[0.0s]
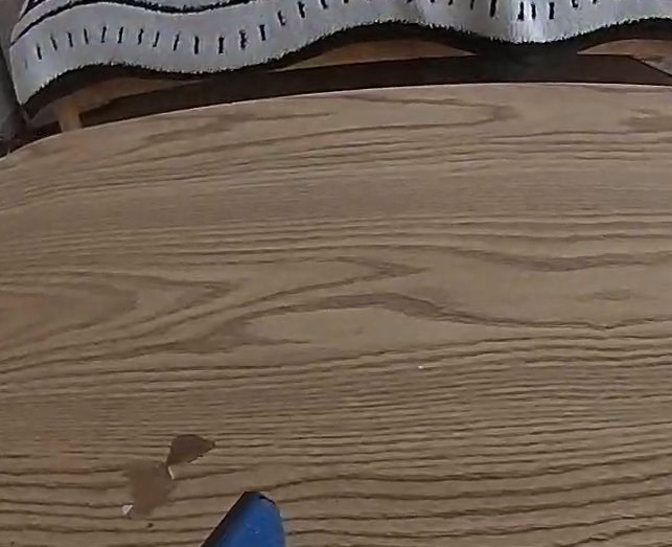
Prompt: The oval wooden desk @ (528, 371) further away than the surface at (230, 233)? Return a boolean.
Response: false

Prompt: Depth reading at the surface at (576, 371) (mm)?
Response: roughly 230 mm

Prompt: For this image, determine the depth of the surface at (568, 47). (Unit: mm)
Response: roughly 824 mm

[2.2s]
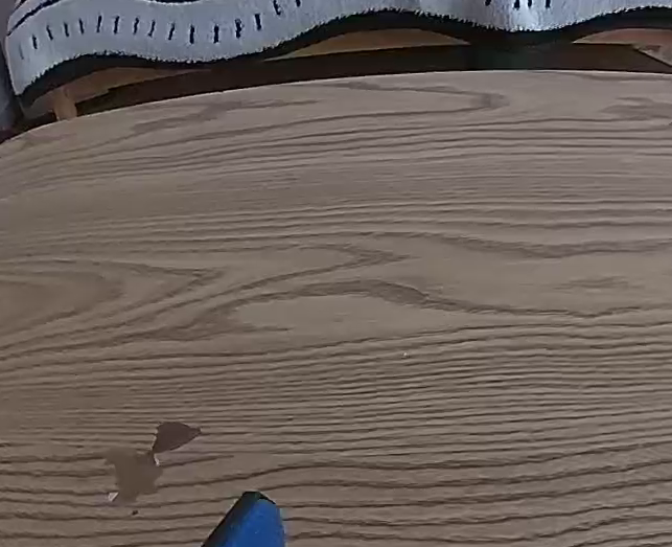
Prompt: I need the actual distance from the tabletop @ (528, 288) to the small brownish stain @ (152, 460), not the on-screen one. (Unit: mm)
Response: roughly 168 mm

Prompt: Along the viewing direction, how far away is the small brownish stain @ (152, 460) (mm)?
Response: roughly 231 mm

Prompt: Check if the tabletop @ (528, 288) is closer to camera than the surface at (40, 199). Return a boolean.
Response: true

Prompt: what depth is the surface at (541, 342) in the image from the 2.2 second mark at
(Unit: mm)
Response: roughly 238 mm

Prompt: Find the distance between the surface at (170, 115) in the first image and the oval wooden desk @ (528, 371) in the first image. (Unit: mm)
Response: roughly 335 mm

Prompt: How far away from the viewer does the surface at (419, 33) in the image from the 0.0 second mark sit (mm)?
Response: roughly 850 mm

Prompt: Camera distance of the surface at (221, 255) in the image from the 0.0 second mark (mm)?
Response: roughly 321 mm

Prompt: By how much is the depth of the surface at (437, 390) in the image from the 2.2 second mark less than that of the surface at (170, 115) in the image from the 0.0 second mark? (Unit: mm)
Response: 225 mm

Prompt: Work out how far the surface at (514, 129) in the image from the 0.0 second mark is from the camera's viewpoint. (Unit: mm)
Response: roughly 368 mm

